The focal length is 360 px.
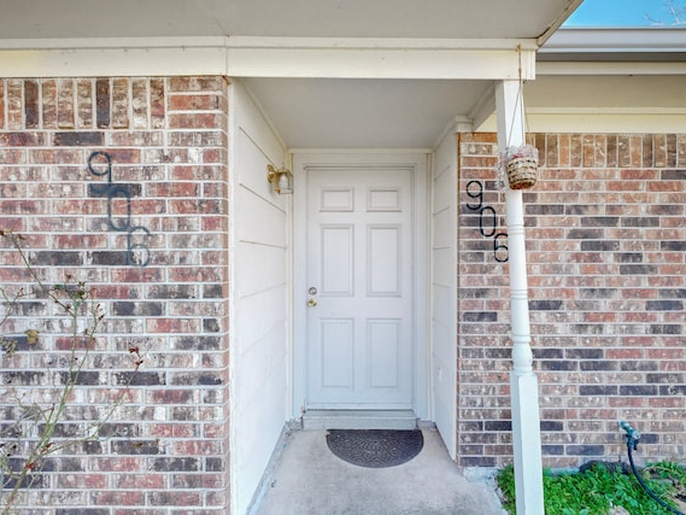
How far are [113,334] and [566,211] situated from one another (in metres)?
2.59

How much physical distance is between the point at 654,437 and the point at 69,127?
370 cm

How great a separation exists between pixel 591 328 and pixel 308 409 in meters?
2.13

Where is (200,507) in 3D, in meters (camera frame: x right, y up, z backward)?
(-0.65, -1.15, -1.67)

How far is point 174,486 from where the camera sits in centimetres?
168

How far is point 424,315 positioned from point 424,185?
3.41 feet

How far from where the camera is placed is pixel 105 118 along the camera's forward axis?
1.70 m

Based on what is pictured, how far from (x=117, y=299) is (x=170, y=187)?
1.89 ft

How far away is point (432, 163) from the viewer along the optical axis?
9.21ft

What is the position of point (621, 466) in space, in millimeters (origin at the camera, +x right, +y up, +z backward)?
(1733, -1296, -2195)

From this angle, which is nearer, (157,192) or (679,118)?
(157,192)

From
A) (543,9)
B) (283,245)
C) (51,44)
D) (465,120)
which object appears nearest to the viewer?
(543,9)

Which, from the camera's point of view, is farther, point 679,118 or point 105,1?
point 679,118

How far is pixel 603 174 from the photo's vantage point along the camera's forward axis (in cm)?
221

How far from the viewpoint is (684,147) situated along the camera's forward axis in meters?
2.20

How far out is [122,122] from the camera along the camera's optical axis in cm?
170

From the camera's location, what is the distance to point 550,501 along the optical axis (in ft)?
6.42

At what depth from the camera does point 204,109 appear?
1669 mm

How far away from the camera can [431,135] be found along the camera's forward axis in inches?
100

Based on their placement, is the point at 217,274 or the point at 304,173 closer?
the point at 217,274

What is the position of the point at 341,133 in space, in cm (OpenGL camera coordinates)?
(-1, 88, -254)

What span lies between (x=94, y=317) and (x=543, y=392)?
2.51 m

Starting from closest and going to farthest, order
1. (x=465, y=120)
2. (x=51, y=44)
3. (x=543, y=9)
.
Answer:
(x=543, y=9), (x=51, y=44), (x=465, y=120)
